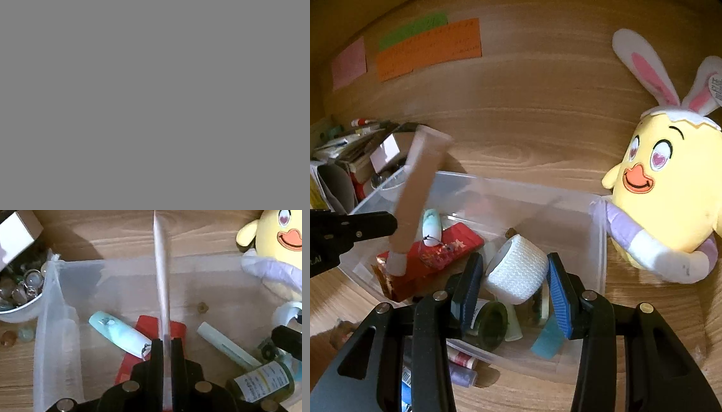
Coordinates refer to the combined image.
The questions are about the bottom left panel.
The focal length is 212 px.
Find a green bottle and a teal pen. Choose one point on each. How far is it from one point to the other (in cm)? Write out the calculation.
Green bottle: pixel (266, 380), depth ≈ 14.7 cm
Teal pen: pixel (116, 332), depth ≈ 19.5 cm
Difference in the image plane ≈ 13.3 cm
Depth difference = 19.5 - 14.7 = 4.8 cm
Total distance = sqrt(difference in the image plane^2 + depth difference^2) = sqrt(13.3^2 + 4.8^2) = 14.1 cm
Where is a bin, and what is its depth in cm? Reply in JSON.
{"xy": [54, 310], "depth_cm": 15.6}
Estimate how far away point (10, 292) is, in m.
0.156
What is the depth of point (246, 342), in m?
0.236
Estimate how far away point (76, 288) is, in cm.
19.2
